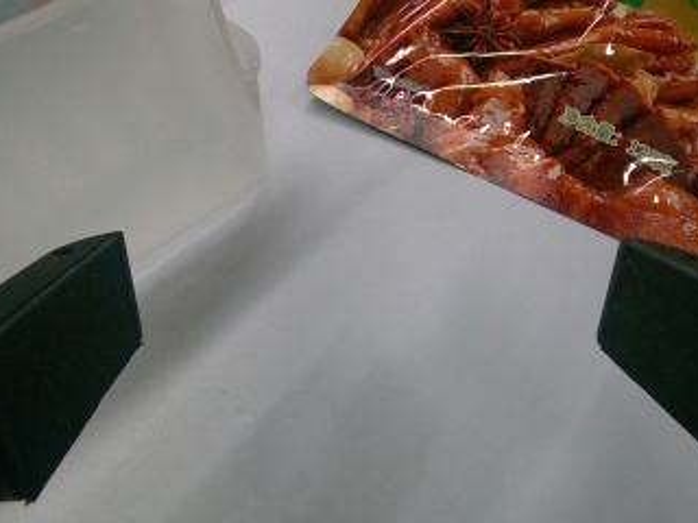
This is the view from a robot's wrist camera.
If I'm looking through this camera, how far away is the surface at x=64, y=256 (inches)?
About 3.1in.
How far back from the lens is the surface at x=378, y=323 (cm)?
Its depth is about 15.3cm.
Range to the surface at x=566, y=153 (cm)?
Roughly 17.6cm from the viewpoint.
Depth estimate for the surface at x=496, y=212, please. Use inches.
I'd say 6.8in.
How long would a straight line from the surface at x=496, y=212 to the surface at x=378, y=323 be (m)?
Looks like 0.062m.
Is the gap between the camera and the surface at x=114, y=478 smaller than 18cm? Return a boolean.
True
